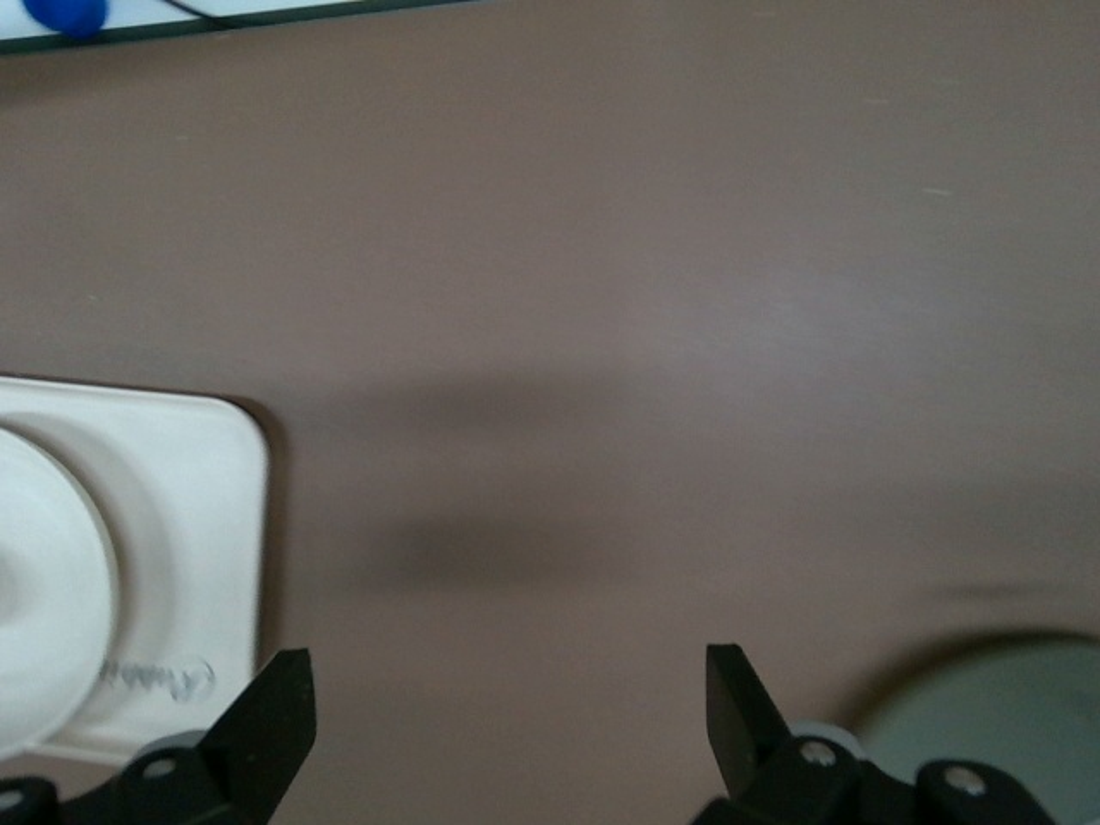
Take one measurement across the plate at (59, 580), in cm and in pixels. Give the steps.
True size ≈ 16.3 cm
Edge pixels: (58, 463), (58, 729)
Size in pixels = 729 − 463 = 266 px
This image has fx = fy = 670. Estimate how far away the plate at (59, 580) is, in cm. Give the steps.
Distance from the camera = focal length × true size ÷ size in pixels = 670 × 16.3 ÷ 266 = 41.1 cm
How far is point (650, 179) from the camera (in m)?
0.351
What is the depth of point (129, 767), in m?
0.103
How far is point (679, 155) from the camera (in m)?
0.348
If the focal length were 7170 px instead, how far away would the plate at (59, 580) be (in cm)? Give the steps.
Distance from the camera = focal length × true size ÷ size in pixels = 7170 × 16.3 ÷ 266 = 439.4 cm
